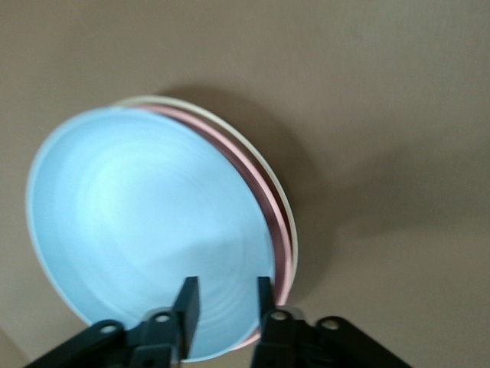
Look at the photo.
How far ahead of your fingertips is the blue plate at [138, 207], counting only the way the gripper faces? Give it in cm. 7.2
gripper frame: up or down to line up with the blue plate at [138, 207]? up
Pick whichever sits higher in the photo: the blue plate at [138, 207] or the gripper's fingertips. The blue plate at [138, 207]
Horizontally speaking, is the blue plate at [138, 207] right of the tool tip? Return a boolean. False
